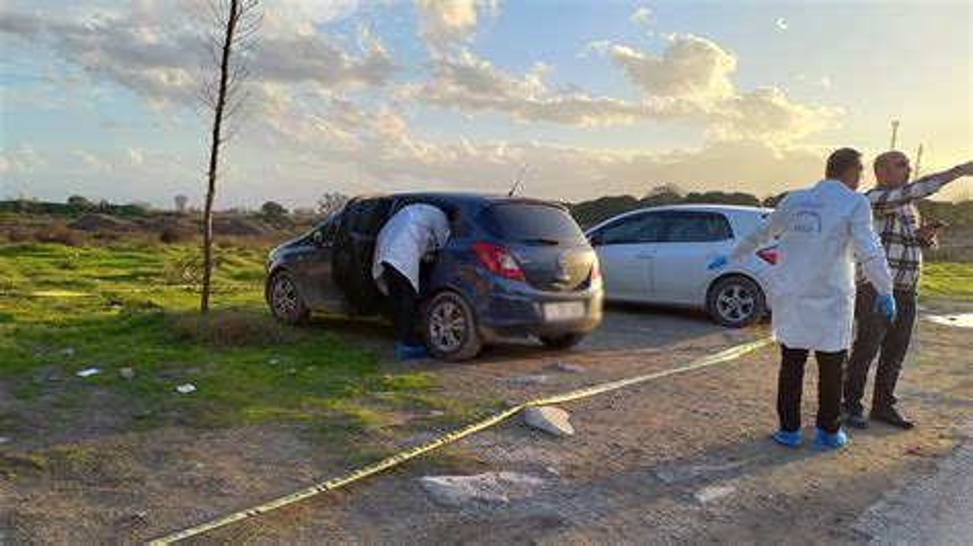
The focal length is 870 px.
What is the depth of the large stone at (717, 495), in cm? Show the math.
Endpoints: (692, 498), (736, 488)
Physical span: about 24.3 cm
Apparent span = sqrt((736 - 692)^2 + (498 - 488)^2) = 45 px
Depth = focal length * physical span / apparent span = 870 * 24.3 / 45 = 469.8 cm
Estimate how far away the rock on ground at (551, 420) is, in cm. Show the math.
Endpoints: (522, 415), (574, 428)
Physical span: about 36.2 cm
Apparent span = sqrt((574 - 522)^2 + (428 - 415)^2) = 54 px
Depth = focal length * physical span / apparent span = 870 * 36.2 / 54 = 583.2 cm
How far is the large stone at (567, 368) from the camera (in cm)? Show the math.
Endpoints: (551, 365), (584, 370)
Physical span: about 31.2 cm
Apparent span = sqrt((584 - 551)^2 + (370 - 365)^2) = 33 px
Depth = focal length * physical span / apparent span = 870 * 31.2 / 33 = 822.5 cm
